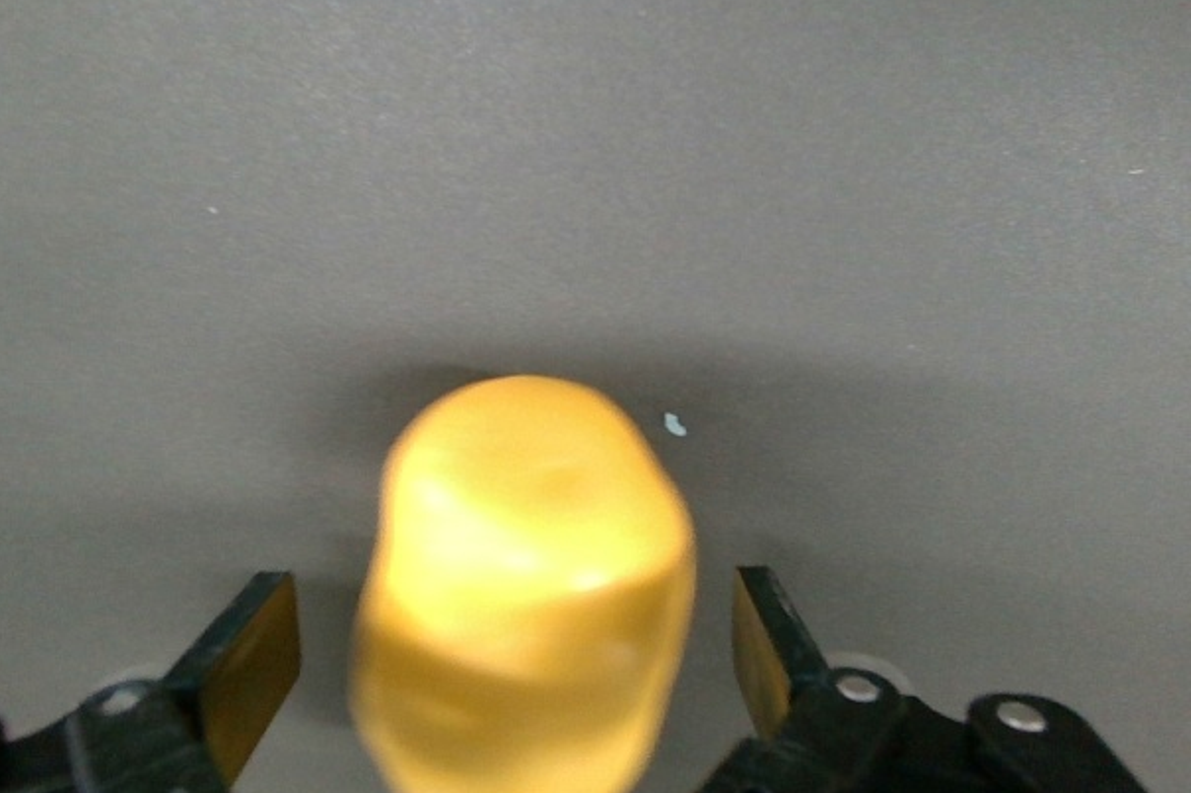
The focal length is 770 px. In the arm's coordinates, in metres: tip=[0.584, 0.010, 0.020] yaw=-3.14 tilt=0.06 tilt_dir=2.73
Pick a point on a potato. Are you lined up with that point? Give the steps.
Potato: at (523, 588)
Spot straight below the gripper: (518, 621)
Offset right in the picture ~ 0.002 m
Offset up in the picture ~ 0.021 m
Picture right, in the arm's axes = (cos(yaw), sin(yaw)) = (cos(-3.14), sin(-3.14)) = (-1.000, -0.002)
Picture up, in the arm's axes = (-sin(yaw), cos(yaw)) = (0.002, -1.000)
Move = offset right * picture right + offset up * picture up = 0.002 * (-1.000, -0.002) + 0.021 * (0.002, -1.000) = (-0.002, -0.021) m
Goal = tip + move = (0.584, 0.010) + (-0.002, -0.021) = (0.582, -0.011) m
Length of the move = sqrt((-0.002)**2 + (-0.021)**2) = 0.021 m
Lined up (within 0.02 m)? 0.021 >= 0.02, so no
